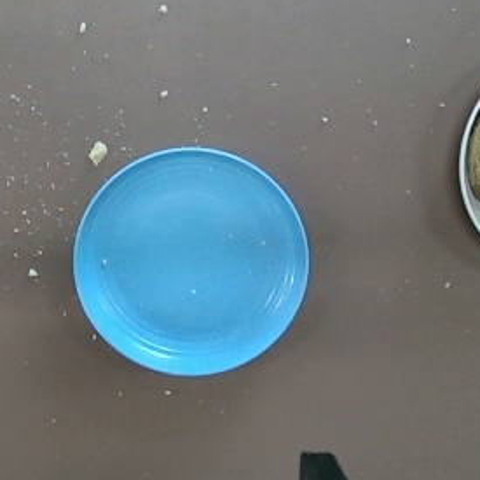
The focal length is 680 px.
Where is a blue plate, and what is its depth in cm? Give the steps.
Pixel: (192, 255)
Edge pixels: (74, 260), (308, 260)
Apparent size = 308 - 74 = 234 px
True size: about 19.8 cm
Distance from the camera = focal length * true size / apparent size = 680 * 19.8 / 234 = 57.5 cm
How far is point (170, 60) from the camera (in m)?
0.567
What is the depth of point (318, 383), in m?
0.609
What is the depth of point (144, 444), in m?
0.626
